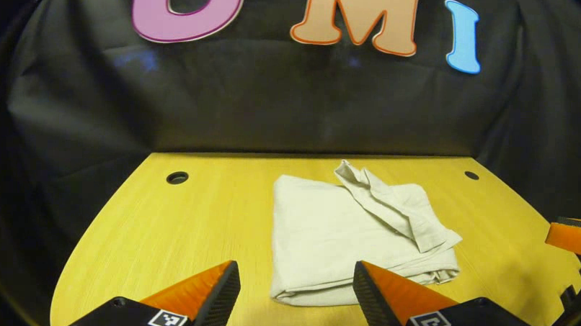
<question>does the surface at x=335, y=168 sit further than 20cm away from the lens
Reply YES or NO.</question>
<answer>YES</answer>
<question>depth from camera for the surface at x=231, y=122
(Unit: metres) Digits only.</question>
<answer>0.525</answer>
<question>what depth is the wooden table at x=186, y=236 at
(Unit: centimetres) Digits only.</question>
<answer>33.6</answer>
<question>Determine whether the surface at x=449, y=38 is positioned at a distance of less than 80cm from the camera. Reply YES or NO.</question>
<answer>YES</answer>
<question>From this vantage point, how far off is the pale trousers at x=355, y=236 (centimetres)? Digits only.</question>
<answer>30.8</answer>
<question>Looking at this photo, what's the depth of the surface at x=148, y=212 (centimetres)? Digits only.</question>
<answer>37.3</answer>
